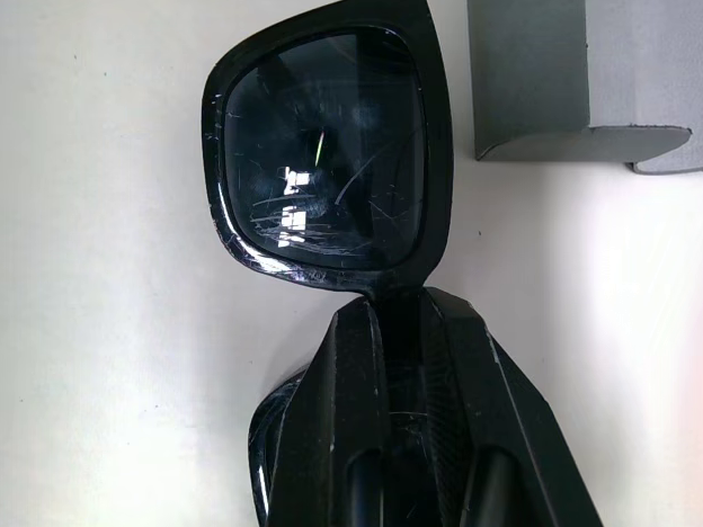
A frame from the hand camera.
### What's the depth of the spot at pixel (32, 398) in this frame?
Around 4.0 inches.

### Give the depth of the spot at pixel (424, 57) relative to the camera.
Around 3.4 inches.

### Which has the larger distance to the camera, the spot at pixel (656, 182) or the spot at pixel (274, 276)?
The spot at pixel (656, 182).

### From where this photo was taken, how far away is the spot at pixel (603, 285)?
Around 5.2 inches.

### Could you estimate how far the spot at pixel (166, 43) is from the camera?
Around 4.3 inches.

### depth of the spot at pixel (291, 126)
Around 3.5 inches.

